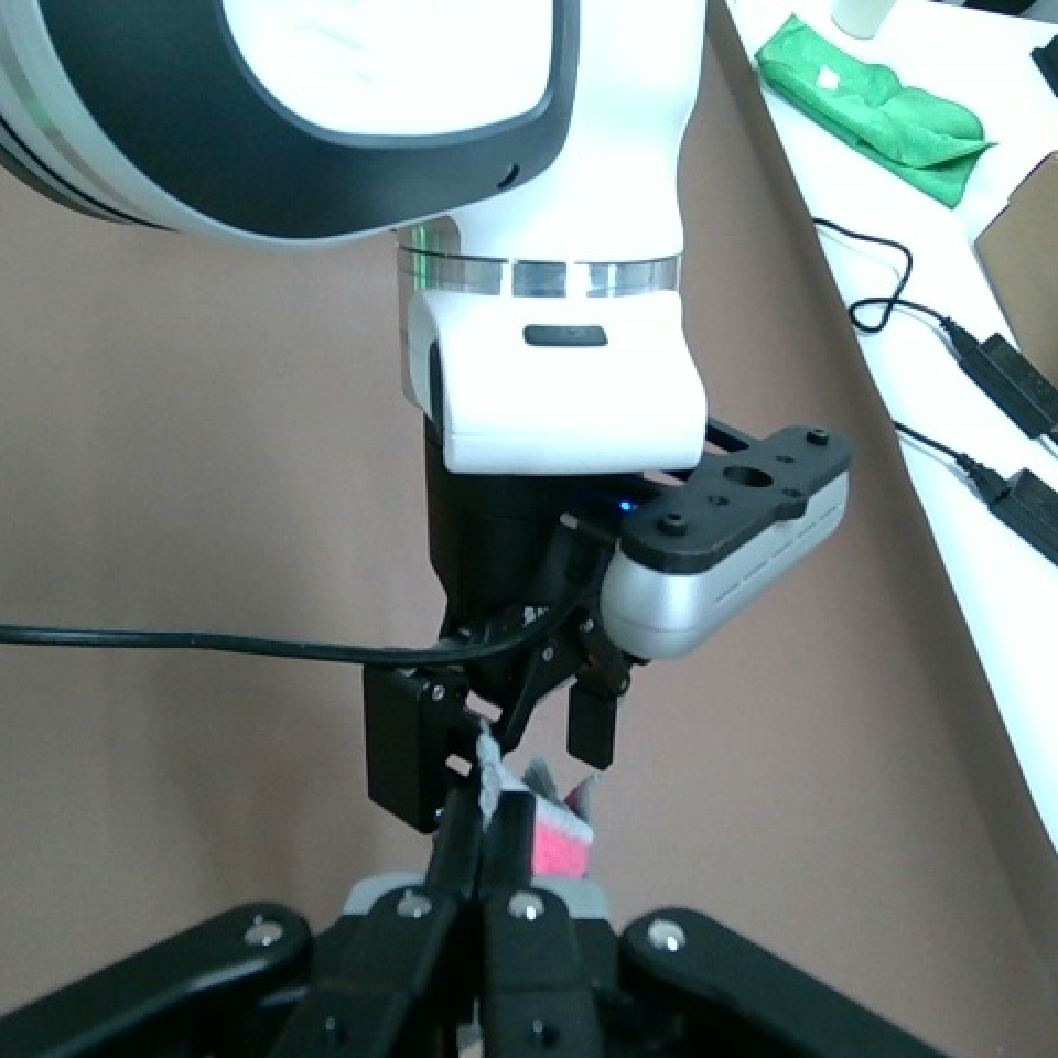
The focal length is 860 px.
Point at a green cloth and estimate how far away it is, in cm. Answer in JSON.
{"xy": [926, 137], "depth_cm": 97.1}
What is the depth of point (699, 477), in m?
0.241
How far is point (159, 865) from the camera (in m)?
0.483
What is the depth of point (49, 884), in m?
0.465
